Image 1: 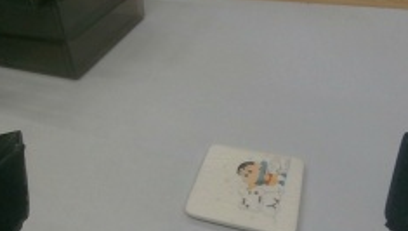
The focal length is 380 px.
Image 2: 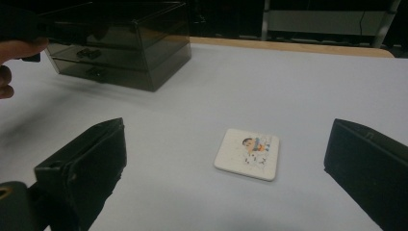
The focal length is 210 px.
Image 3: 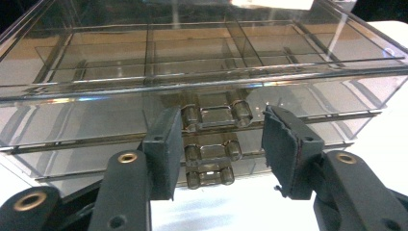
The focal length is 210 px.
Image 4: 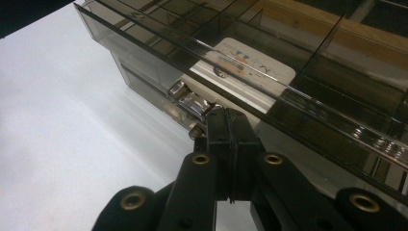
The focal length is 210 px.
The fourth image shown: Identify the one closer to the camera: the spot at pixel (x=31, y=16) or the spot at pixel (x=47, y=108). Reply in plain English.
That would be the spot at pixel (x=47, y=108).
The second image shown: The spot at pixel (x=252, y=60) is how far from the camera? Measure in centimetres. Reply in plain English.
Looks like 39.0 centimeters.
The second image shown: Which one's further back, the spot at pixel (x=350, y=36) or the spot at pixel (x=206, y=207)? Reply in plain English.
The spot at pixel (x=350, y=36), it's more distant.
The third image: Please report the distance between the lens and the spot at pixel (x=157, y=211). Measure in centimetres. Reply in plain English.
Estimated at 15.6 centimeters.
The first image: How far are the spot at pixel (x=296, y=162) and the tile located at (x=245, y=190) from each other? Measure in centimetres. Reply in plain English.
About 3.8 centimeters, straight-line.
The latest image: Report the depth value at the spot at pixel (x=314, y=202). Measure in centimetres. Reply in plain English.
Roughly 5.3 centimeters from the viewpoint.
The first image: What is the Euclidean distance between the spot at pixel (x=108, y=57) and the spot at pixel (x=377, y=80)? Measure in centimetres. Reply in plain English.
Around 22.8 centimeters.
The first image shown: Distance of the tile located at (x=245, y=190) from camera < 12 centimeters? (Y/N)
N.
